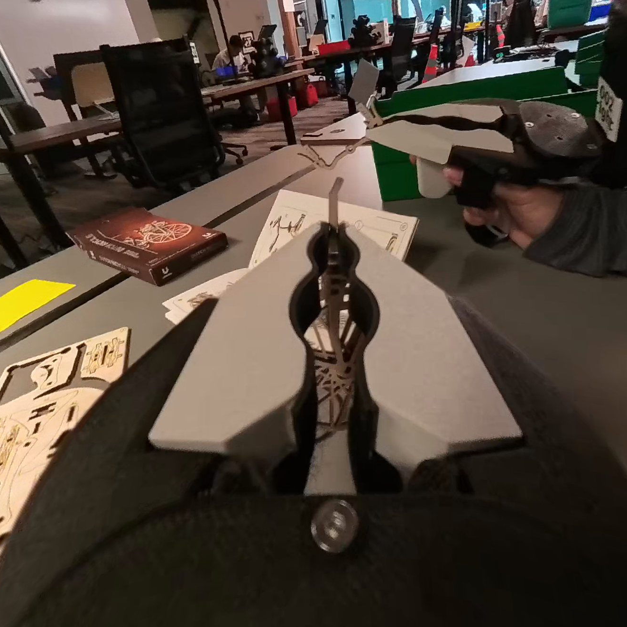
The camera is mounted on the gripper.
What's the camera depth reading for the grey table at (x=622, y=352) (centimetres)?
about 21.8 centimeters

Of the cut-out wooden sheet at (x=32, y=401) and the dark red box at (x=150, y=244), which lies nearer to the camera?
the cut-out wooden sheet

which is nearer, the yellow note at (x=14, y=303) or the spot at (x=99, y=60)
the yellow note at (x=14, y=303)

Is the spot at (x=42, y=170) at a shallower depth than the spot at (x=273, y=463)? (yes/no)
no

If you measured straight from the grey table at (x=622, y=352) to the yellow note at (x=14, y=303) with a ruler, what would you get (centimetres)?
about 53.3 centimeters

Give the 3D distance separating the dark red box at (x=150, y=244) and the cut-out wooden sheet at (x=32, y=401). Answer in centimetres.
about 20.5 centimeters

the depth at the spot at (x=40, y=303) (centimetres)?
about 40.9 centimeters

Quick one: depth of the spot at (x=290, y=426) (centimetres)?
about 7.2 centimeters

